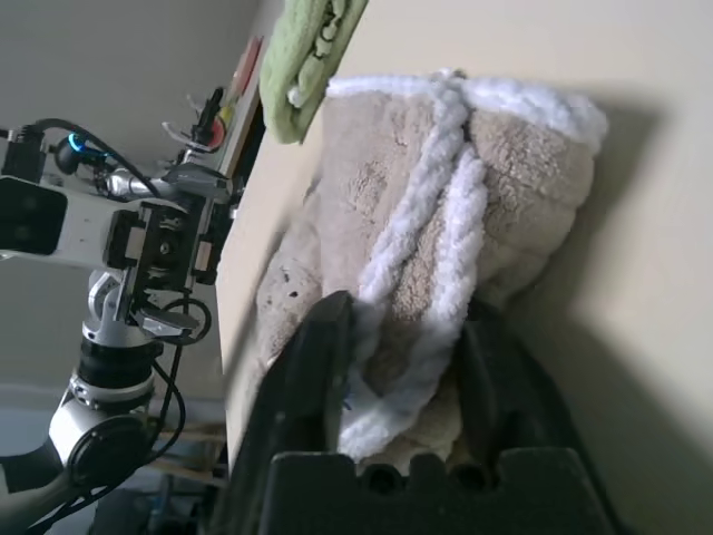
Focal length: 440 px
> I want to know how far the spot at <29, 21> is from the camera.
~156.5 cm
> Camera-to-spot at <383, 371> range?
~9.7 cm
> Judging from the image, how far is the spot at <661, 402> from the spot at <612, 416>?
~1.0 cm
